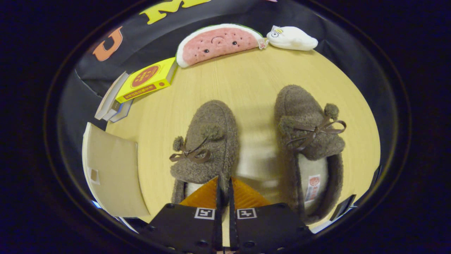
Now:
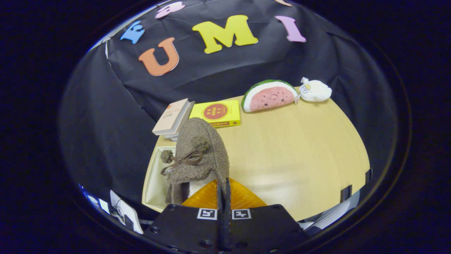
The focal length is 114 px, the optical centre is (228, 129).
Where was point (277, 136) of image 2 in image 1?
[219, 93]
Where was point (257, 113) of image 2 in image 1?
[197, 66]
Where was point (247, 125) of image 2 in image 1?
[180, 84]
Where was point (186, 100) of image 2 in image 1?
[124, 73]
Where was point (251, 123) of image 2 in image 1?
[186, 81]
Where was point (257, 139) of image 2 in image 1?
[184, 103]
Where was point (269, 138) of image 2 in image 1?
[204, 99]
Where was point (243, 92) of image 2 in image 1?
hidden
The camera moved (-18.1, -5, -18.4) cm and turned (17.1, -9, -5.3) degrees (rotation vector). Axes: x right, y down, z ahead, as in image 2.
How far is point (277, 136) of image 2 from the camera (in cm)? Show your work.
In image 1: (219, 93)
Lens distortion: too large to triangulate
Estimated depth: about 44.8 cm
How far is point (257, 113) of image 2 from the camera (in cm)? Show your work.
In image 1: (197, 66)
Lens distortion: too large to triangulate
Estimated depth: about 58.0 cm
